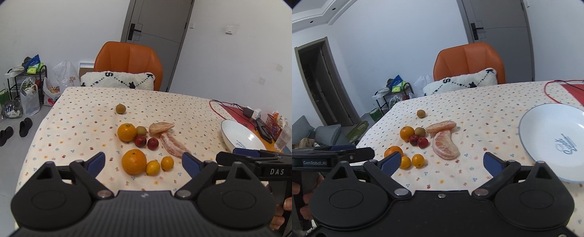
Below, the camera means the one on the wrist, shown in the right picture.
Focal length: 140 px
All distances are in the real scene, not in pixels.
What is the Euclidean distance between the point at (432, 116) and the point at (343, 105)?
2.899 m.
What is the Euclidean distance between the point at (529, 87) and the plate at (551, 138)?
0.287 m.
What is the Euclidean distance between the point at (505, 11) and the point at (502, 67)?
1.202 m.
